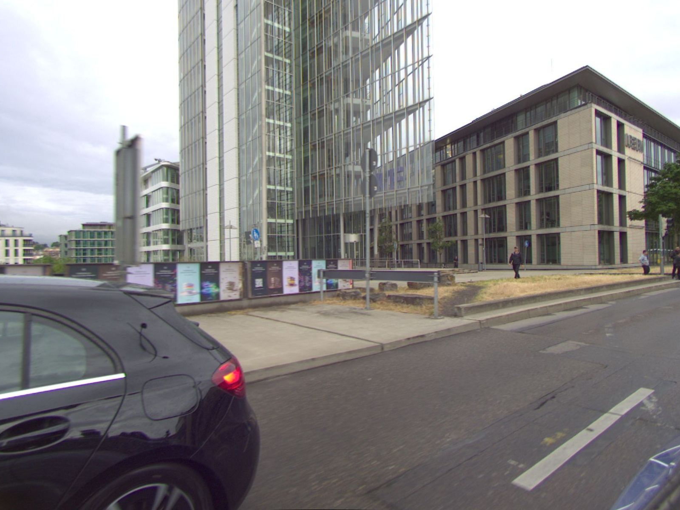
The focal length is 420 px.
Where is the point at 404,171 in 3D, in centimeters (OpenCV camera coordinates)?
(641, -801, 4244)

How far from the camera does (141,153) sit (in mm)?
5131

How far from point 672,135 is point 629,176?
29.3 meters

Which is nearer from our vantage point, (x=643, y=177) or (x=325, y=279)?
(x=325, y=279)

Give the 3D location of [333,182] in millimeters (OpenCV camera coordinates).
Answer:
(-730, -7793, 47162)

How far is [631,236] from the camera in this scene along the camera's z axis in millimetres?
44842

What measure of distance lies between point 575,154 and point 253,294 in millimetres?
40905

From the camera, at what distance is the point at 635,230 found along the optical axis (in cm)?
4559

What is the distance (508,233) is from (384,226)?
23.0 metres

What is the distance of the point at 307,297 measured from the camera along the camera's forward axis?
11.6 meters

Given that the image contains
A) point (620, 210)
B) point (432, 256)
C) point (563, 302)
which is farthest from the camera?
point (432, 256)

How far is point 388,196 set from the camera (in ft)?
139

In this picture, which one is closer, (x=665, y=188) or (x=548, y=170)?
(x=665, y=188)

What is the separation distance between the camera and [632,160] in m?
45.5

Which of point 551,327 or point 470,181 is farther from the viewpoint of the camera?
point 470,181

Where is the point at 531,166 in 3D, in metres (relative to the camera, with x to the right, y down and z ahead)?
(20.65, -9.19, 46.30)

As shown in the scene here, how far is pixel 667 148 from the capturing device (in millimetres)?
55579

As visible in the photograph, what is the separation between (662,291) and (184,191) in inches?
2591

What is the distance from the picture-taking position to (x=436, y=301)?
10467 millimetres

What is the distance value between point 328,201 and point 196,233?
26.2 m

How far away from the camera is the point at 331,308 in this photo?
10.2m

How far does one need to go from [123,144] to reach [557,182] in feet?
150

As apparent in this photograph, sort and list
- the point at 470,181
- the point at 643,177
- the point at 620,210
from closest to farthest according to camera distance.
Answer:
the point at 620,210
the point at 643,177
the point at 470,181
